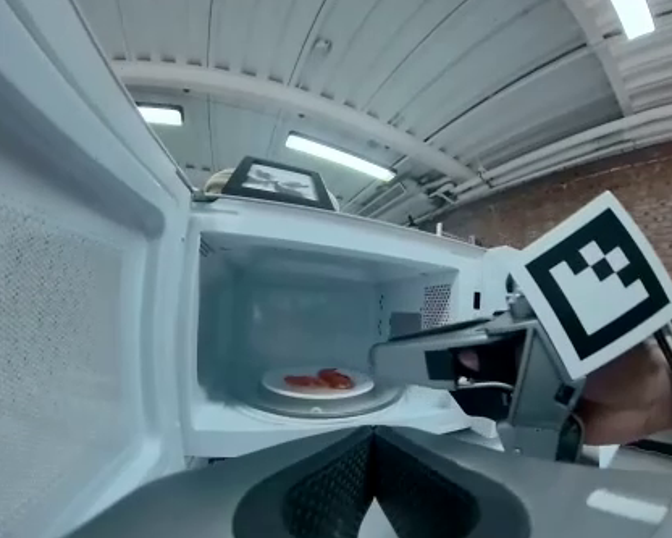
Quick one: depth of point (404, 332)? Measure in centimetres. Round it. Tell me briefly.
The estimated depth of point (404, 332) from the camera is 38 centimetres.
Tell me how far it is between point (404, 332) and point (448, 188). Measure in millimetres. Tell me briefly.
distance from point (404, 332) to point (448, 188) is roughly 3166 millimetres
